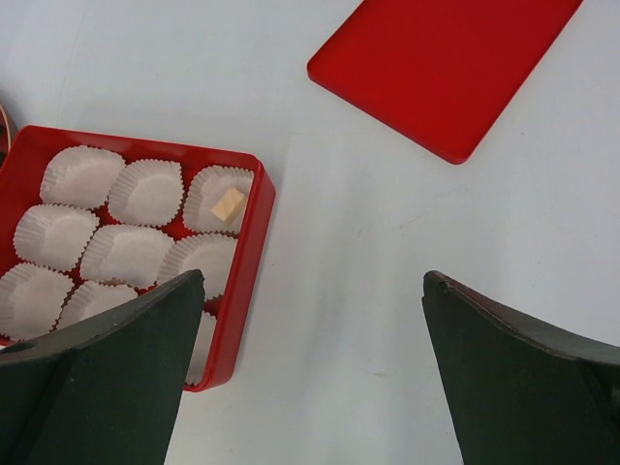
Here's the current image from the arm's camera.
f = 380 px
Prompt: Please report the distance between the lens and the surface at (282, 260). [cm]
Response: 36.3 centimeters.

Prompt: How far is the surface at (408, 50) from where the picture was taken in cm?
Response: 40.9 centimeters.

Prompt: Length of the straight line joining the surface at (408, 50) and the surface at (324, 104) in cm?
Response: 11.0 centimeters.

